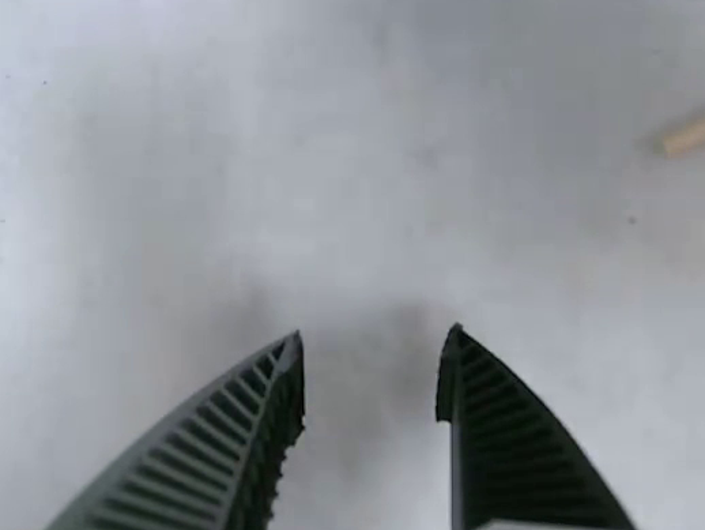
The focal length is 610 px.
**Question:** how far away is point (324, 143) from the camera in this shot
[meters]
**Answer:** It's 0.159 m away.

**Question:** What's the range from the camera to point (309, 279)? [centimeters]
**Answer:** Estimated at 15.8 cm.

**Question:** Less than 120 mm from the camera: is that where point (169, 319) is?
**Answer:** No.

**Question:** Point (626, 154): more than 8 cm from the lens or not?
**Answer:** Yes.

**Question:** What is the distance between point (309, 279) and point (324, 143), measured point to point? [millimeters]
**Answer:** They're about 36 mm apart.

